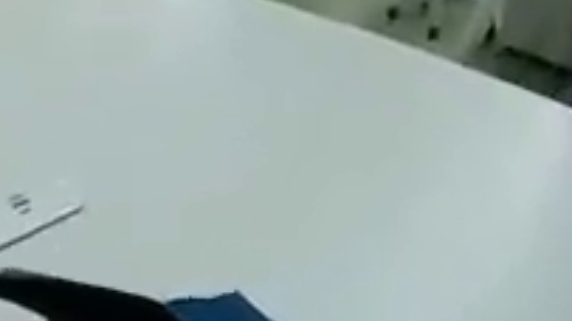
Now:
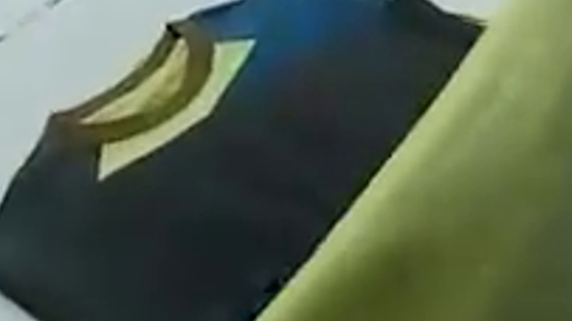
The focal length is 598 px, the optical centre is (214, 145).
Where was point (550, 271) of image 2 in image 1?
out of view
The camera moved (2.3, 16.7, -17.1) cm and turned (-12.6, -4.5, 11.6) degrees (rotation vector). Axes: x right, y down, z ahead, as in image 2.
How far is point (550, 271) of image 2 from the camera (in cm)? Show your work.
In image 1: out of view, so can't triangulate
Estimated depth ≈ 24.5 cm
